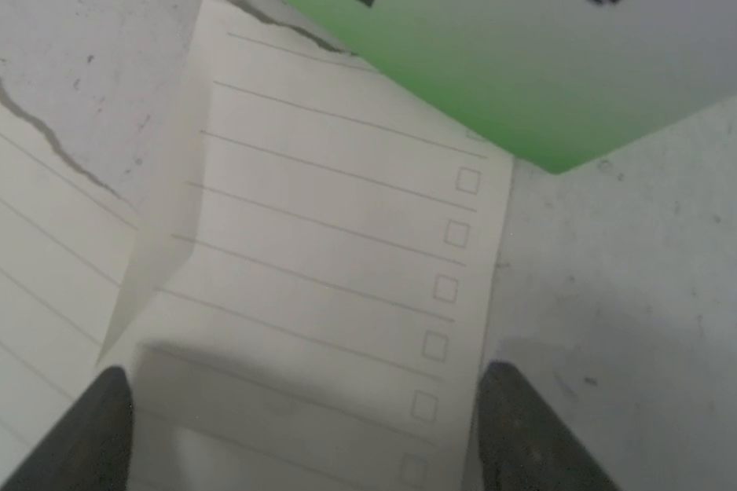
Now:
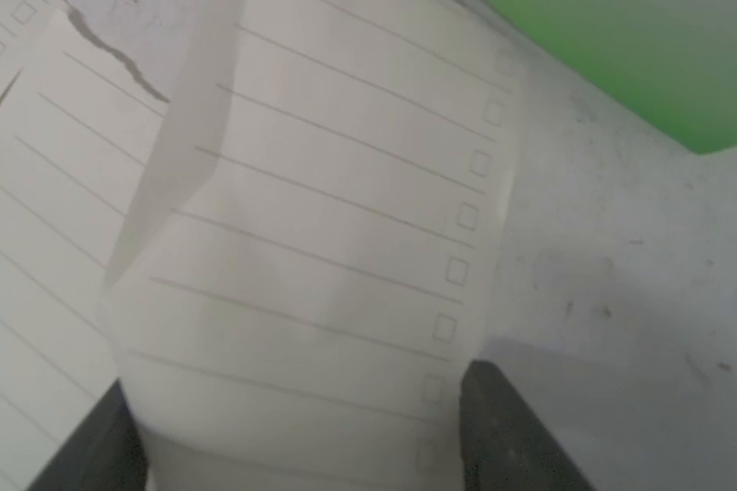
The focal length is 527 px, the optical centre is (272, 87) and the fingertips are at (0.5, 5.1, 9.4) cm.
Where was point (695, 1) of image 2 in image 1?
[504, 31]
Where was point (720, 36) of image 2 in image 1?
[532, 63]
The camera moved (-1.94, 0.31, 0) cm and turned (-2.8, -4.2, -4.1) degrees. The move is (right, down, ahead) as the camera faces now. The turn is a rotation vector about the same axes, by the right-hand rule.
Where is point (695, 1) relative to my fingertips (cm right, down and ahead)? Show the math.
Match in image 1: (504, 31)
Lens distortion: small
Corrected for the turn = (504, 31) rotated by (2.8, 4.2, 4.1) degrees = (558, 21)
Parallax in x = 558 − 695 = -137 px
Pixels from centre = 558 − 272 = 286 px
Depth = (focal length × move right − pixels from centre × move ahead) ÷ parallax = (527 × (-1.94) − 286 × 0) ÷ (-137) = (-1022.38 − 0) ÷ (-137) = -1022.38 ÷ (-137) = 7.5 cm
Right of the camera = (x − centre x) × depth ÷ focal length = (695 − 272) × 7.5 ÷ 527 = 6.0 cm
Down from the camera = (y − centre y) × depth ÷ focal length = (1 − 87) × 7.5 ÷ 527 = -1.2 cm
Offset = (right, down, depth) − fingertips = (6.0, -1.2, 7.5) − (0.5, 5.1, 9.4) = (5.5, -6.3, -1.9) cm
Between the fingers? no
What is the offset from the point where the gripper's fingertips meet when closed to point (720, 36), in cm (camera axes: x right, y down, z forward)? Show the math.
Match in image 1: (532, 63)
Lens distortion: small
Corrected for the turn = (532, 63) rotated by (2.8, 4.2, 4.1) degrees = (585, 57)
Parallax in x = 585 − 720 = -135 px
Pixels from centre = 585 − 272 = 313 px
Depth = (focal length × move right − pixels from centre × move ahead) ÷ parallax = (527 × (-1.94) − 313 × 0) ÷ (-135) = (-1022.38 − 0) ÷ (-135) = -1022.38 ÷ (-135) = 7.6 cm
Right of the camera = (x − centre x) × depth ÷ focal length = (720 − 272) × 7.6 ÷ 527 = 6.5 cm
Down from the camera = (y − centre y) × depth ÷ focal length = (36 − 87) × 7.6 ÷ 527 = -0.7 cm
Offset = (right, down, depth) − fingertips = (6.5, -0.7, 7.6) − (0.5, 5.1, 9.4) = (6.0, -5.8, -1.8) cm
Between the fingers? no
